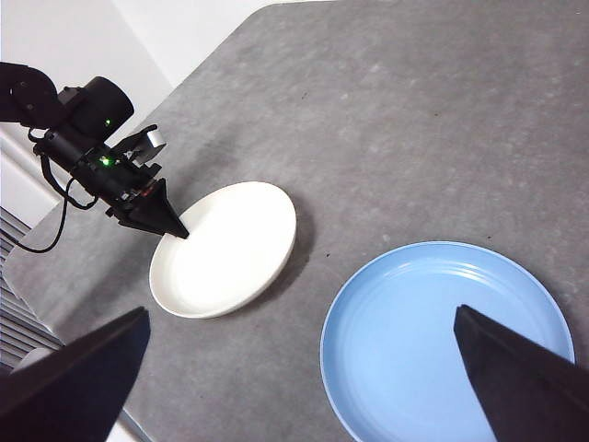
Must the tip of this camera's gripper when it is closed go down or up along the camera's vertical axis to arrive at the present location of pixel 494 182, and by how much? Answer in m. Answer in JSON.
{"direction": "up", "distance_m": 0.069}

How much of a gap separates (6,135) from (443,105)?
1097mm

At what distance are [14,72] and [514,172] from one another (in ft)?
1.68

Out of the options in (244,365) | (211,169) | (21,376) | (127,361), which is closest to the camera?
(21,376)

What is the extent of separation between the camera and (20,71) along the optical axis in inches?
16.02

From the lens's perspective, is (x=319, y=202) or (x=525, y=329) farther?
(x=319, y=202)

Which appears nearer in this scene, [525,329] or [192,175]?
[525,329]

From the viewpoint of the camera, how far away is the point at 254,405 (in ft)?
1.30

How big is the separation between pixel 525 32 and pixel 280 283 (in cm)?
46.8

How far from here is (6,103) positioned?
0.40 meters

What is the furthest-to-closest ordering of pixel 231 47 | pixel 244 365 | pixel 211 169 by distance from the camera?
1. pixel 231 47
2. pixel 211 169
3. pixel 244 365

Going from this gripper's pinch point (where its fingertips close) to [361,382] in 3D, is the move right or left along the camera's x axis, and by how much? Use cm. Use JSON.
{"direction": "right", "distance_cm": 5.1}

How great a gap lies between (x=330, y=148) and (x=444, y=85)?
173mm

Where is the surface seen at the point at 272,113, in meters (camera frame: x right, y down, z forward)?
(-0.047, -0.172, 0.671)

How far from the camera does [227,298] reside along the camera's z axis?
1.537ft

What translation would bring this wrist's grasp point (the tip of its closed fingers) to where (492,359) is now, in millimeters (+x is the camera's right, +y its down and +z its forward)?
(45, 4, -22)

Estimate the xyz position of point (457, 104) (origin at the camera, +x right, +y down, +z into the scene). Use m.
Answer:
(0.198, -0.146, 0.529)

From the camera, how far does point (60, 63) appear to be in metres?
1.18

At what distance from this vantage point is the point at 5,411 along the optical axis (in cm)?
7.2

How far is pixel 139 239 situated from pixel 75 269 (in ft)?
0.37

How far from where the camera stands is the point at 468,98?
529 millimetres

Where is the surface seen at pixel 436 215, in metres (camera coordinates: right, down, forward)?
(0.144, -0.005, 0.446)

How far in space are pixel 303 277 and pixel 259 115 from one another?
33.3cm

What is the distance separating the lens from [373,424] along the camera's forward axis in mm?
342

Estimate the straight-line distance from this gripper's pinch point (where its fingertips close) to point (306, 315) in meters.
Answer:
0.32

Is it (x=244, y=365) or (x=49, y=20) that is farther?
(x=49, y=20)

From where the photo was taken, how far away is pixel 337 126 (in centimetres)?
59.3
